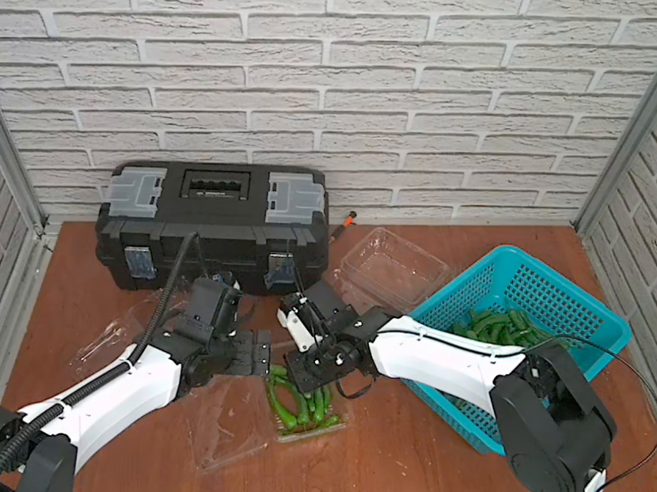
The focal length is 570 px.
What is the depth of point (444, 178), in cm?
119.4
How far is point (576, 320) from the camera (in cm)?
100.3
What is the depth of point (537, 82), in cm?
102.6
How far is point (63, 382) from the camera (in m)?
0.984
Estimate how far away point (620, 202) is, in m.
1.157
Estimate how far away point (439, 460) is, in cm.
91.0
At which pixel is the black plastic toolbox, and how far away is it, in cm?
(161, 221), 98.8 cm
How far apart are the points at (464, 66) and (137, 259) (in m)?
0.665
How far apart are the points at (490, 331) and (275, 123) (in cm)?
55.6
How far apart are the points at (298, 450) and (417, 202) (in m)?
0.605
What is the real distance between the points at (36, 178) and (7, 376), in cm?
42.2
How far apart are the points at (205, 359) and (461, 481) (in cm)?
48.1
